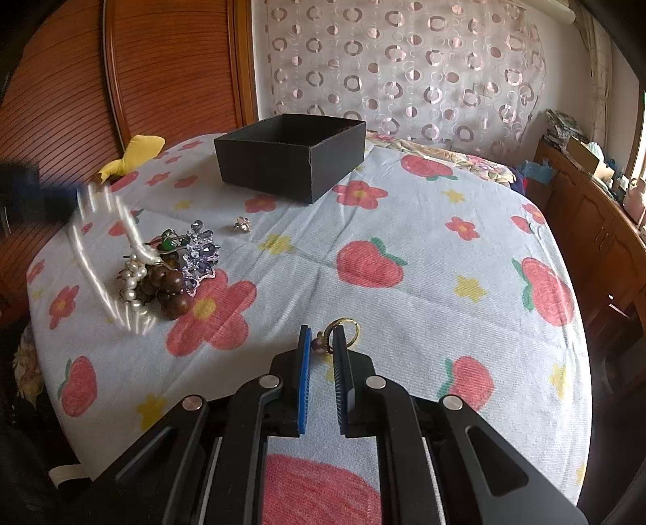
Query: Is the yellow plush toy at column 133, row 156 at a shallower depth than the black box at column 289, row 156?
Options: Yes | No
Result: No
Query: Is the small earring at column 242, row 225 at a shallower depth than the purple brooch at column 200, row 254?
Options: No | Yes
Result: No
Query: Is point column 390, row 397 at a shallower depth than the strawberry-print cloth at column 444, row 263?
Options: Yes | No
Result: Yes
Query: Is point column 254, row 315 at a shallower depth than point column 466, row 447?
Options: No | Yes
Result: No
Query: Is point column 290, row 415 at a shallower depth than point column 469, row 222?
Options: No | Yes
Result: Yes
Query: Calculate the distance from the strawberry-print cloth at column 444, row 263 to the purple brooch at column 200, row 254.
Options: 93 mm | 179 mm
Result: 179 mm
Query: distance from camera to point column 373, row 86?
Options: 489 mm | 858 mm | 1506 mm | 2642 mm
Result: 1506 mm
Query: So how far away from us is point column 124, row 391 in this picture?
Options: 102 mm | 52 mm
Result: 102 mm
